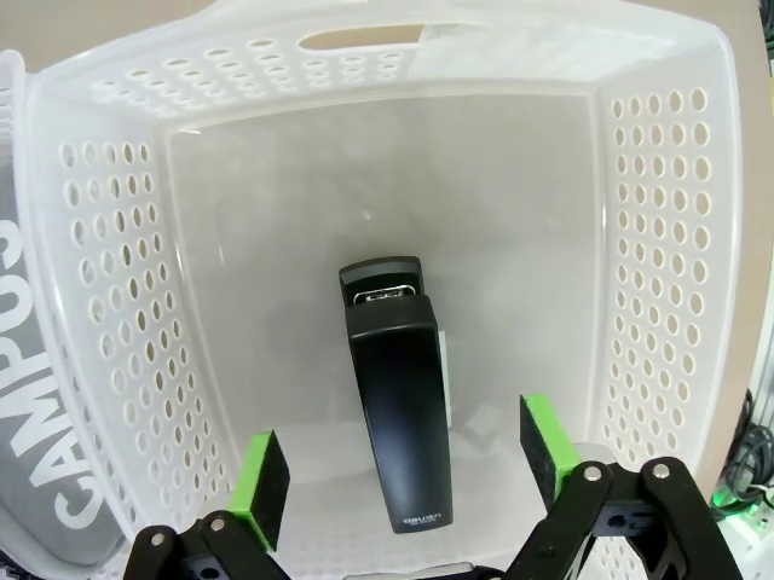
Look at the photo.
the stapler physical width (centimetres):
2.7
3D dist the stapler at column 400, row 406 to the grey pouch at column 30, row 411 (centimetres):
16.3
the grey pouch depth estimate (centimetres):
14.4
